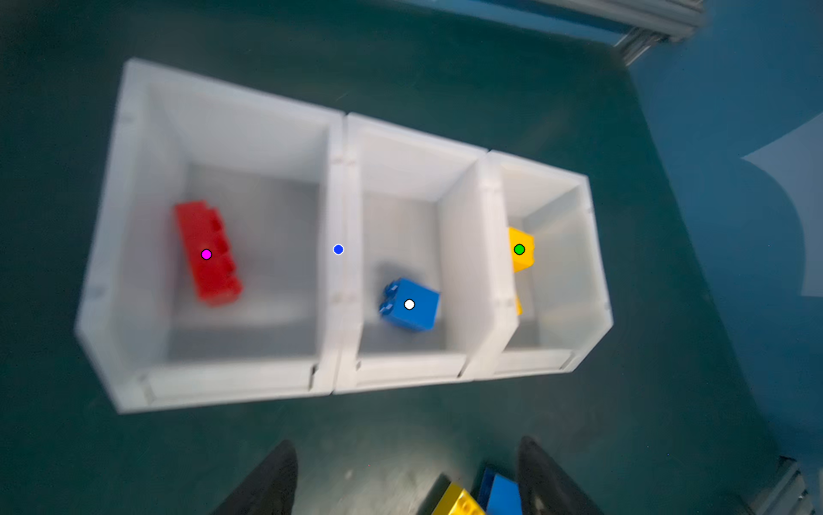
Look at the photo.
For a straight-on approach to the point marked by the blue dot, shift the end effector 0.043 m left and 0.016 m up.
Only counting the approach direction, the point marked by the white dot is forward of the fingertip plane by 0.133 m.
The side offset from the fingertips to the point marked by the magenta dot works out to 0.136 m left.
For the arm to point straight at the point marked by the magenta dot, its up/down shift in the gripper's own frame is 0.007 m up.
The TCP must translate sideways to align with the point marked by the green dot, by 0.114 m right.
